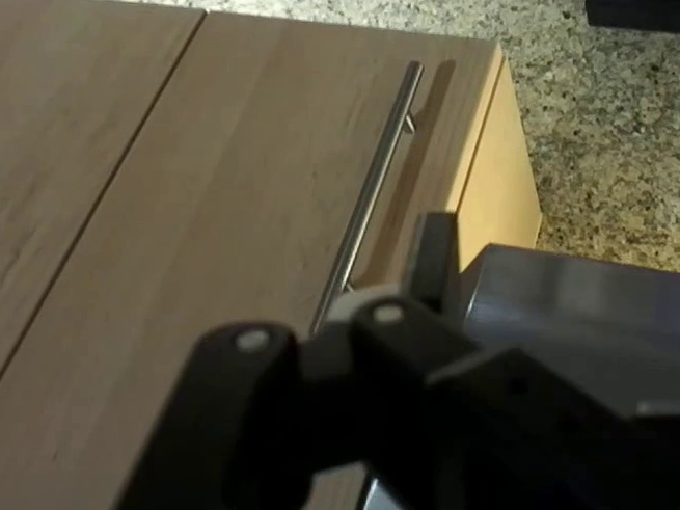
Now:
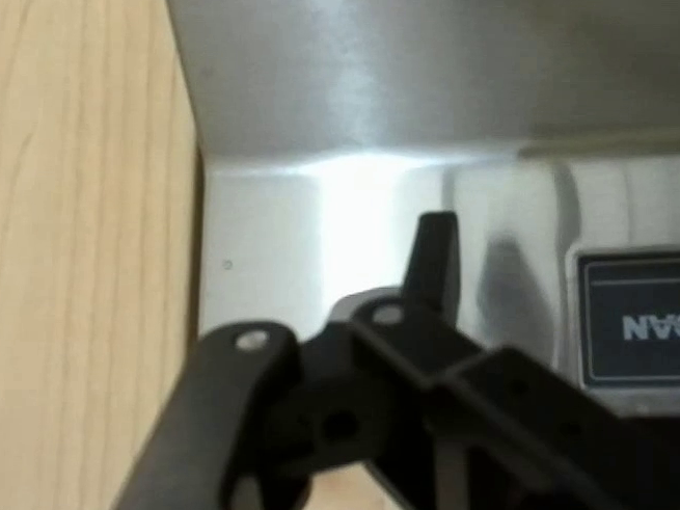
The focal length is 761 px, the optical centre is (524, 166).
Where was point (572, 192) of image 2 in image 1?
out of view
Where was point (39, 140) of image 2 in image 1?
hidden
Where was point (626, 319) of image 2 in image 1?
out of view
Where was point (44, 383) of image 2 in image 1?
out of view
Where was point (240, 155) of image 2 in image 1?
hidden
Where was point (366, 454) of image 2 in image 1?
on the gripper
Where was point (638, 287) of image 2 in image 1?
out of view
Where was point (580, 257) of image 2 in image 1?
out of view
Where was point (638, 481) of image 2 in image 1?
on the gripper
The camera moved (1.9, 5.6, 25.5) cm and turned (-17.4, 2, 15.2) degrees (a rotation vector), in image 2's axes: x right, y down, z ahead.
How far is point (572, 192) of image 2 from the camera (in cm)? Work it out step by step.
In image 1: out of view, so can't triangulate
Depth ≈ 18.3 cm
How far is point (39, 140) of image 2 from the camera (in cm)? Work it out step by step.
In image 1: hidden, so can't triangulate
Depth ≈ 21.6 cm
